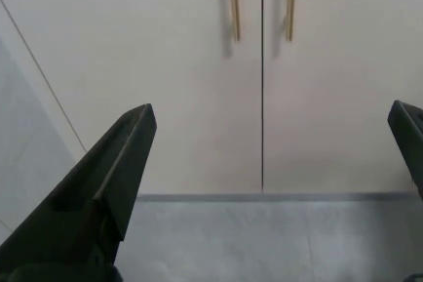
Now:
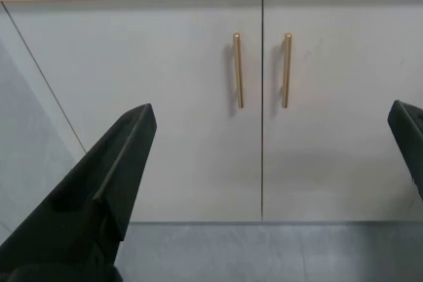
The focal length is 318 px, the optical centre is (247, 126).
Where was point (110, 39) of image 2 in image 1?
out of view
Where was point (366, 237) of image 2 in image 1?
[376, 214]
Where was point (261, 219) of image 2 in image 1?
[261, 190]
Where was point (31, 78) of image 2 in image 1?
out of view
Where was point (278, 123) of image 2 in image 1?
[281, 67]
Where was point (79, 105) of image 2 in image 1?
[49, 43]
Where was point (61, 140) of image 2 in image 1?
[32, 89]
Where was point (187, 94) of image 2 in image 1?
[174, 26]
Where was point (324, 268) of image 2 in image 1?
[331, 248]
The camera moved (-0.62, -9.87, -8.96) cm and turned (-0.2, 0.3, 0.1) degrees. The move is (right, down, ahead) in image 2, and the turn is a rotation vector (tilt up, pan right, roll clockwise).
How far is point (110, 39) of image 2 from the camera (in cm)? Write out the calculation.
Same point in image 1: out of view, so can't triangulate
Depth by eye ≈ 50.7 cm
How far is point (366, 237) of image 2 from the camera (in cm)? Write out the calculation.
Same point in image 1: (376, 214)
Lens distortion: small
Without the rotation = (376, 214) rotated by (0.2, -0.3, -0.1) degrees = (374, 212)
Shift in y = 212 - 237 = -25 px
Pixels from centre = 212 - 126 = 86 px
Depth = (focal length · move down - pixels from centre · move ahead) / shift = (318 · (-9.87) - 86 · (-8.96)) / (-25) = (-3138.66 - (-770.56)) / (-25) = -2368.1 / (-25) = 94.7 cm
